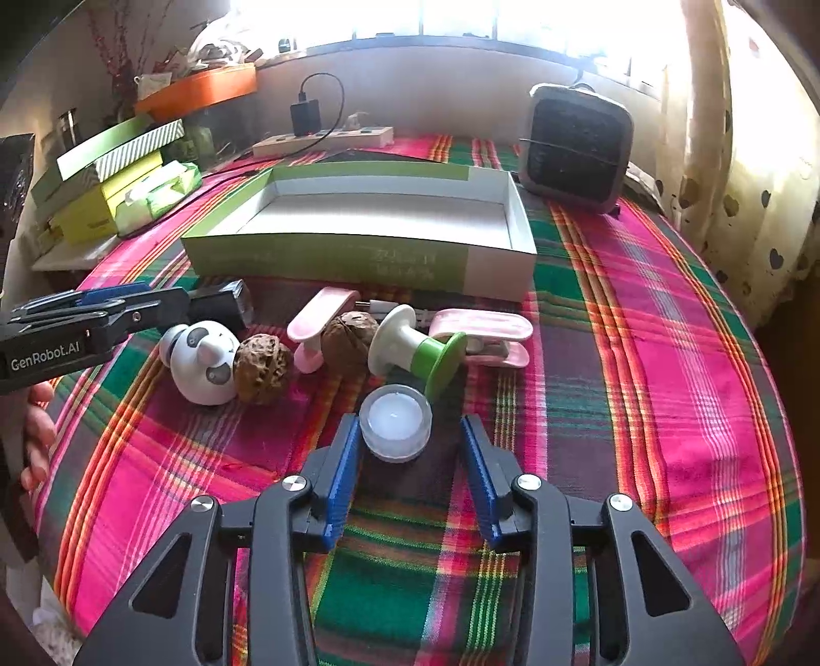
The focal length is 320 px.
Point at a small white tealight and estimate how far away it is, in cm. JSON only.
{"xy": [395, 429], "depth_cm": 11.1}
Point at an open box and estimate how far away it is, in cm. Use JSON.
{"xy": [328, 259], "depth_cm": 17.8}
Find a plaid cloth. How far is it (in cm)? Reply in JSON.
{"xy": [641, 359], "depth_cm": 15.1}
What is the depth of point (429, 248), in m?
0.162
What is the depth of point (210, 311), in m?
0.153
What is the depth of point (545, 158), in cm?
26.0
